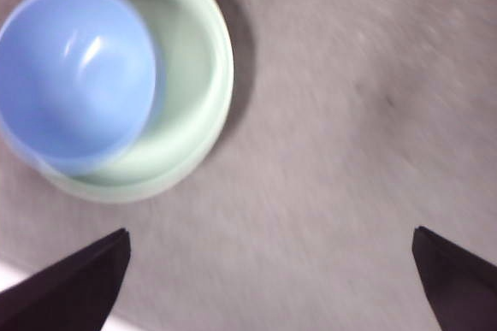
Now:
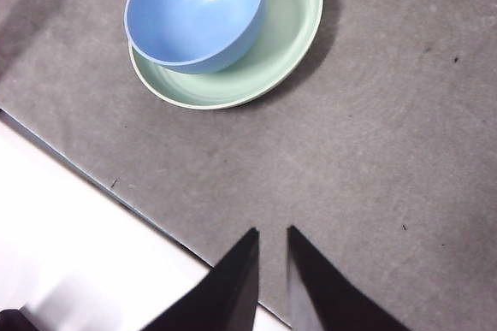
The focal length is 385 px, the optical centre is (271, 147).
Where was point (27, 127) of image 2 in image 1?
out of view
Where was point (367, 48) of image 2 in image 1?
[293, 93]
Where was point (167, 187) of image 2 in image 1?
hidden
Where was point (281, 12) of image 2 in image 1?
[186, 55]
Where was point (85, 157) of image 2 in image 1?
[7, 250]
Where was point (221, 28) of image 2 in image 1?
[120, 83]
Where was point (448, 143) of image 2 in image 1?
[388, 198]
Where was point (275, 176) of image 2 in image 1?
[218, 251]
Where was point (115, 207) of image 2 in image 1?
hidden
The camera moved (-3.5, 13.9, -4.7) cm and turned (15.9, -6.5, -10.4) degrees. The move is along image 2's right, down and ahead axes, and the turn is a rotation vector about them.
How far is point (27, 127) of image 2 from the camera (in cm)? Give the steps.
In image 1: out of view, so can't triangulate
Depth ≈ 42.3 cm
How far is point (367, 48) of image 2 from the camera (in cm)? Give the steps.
In image 1: (293, 93)
Lens distortion: small
Corrected for the turn = (293, 93) rotated by (-15.9, 6.5, 10.4) degrees = (337, 209)
Shift in y = 209 - 48 = 161 px
Pixels from centre = 209 - 147 = 62 px
Depth = (focal length · move down - pixels from centre · move ahead) / shift = (385 · 13.9 - 62 · (-4.7)) / 161 = (5351.5 - (-291.4)) / 161 = 5642.9 / 161 = 35.0 cm
